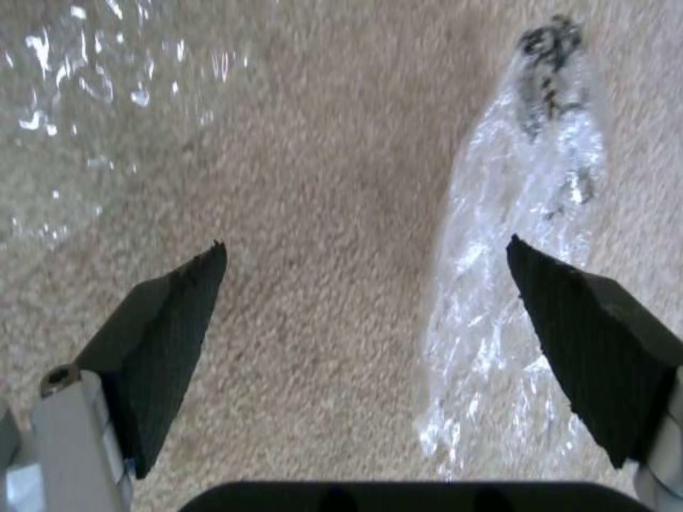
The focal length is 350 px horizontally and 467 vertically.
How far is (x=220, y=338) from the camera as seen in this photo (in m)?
0.143

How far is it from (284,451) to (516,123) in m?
0.172

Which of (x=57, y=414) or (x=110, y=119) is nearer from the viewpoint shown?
(x=57, y=414)

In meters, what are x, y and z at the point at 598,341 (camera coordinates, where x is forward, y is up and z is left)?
(0.084, -0.015, -0.063)

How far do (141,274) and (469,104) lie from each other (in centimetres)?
15.6

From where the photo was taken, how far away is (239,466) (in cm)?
15.5

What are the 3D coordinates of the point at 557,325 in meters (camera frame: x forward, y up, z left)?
(0.098, -0.015, -0.062)

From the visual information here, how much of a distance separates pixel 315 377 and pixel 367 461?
0.050m

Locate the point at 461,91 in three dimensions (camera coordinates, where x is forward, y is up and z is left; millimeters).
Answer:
(167, 60, -58)

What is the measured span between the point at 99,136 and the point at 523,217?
0.663 ft

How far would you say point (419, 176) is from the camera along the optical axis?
16.5 centimetres

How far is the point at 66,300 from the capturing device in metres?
0.121

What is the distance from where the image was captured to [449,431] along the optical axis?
0.658 ft

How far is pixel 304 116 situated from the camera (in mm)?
141

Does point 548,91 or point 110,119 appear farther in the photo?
point 548,91

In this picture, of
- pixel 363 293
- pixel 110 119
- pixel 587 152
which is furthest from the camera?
pixel 587 152

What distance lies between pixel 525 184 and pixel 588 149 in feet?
0.172

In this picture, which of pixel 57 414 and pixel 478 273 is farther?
pixel 478 273

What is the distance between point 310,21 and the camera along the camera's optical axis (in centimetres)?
13.6

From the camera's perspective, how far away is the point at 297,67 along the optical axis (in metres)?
0.137

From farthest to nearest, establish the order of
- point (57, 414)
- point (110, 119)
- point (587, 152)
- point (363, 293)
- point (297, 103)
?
point (587, 152), point (363, 293), point (297, 103), point (110, 119), point (57, 414)

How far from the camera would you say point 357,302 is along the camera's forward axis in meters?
0.164

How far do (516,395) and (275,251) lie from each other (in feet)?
0.561
